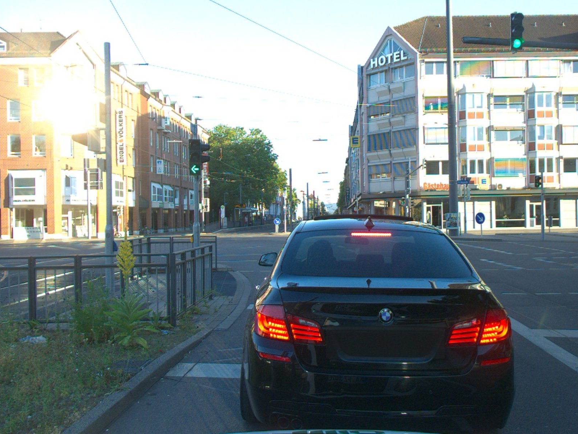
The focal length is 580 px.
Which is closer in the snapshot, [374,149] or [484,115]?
[484,115]

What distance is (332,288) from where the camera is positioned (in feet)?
11.3

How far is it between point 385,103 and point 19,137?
119 feet

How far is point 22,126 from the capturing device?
57537mm

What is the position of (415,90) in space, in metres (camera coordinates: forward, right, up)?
(56.05, 12.29, 11.62)

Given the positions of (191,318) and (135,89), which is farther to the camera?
(135,89)

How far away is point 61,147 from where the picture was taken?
57966mm

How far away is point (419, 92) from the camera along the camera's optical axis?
184 feet

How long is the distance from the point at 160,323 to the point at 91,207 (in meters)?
62.3

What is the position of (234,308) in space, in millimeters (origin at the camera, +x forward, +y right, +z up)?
(9343, -860, -1388)

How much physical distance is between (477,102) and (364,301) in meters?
56.9

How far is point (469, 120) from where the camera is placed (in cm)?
5590

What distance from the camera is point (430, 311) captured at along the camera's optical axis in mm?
3255

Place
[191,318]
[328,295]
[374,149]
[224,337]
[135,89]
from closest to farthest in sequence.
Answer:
[328,295] < [224,337] < [191,318] < [374,149] < [135,89]

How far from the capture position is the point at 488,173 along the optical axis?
185 ft

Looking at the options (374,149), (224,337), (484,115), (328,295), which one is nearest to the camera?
(328,295)

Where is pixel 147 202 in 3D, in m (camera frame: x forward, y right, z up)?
(74.97, -18.03, 1.77)

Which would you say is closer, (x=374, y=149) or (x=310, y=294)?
(x=310, y=294)

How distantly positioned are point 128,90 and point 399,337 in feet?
227

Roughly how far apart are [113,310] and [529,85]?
186 ft

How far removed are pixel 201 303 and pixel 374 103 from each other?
52518 millimetres

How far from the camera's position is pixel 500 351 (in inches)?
129

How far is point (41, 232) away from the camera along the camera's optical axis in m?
59.5
